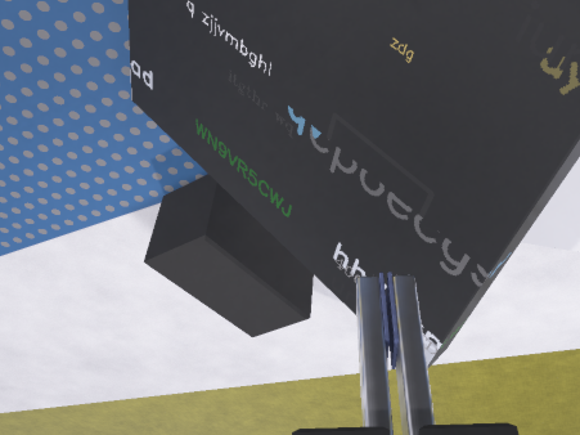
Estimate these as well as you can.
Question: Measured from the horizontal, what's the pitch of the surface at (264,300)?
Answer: 0 degrees

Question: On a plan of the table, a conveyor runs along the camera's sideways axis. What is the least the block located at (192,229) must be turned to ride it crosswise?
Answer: 41 degrees

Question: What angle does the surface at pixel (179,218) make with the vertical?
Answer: 0 degrees

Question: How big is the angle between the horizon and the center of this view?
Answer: 40 degrees

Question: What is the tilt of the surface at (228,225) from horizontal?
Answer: 90 degrees

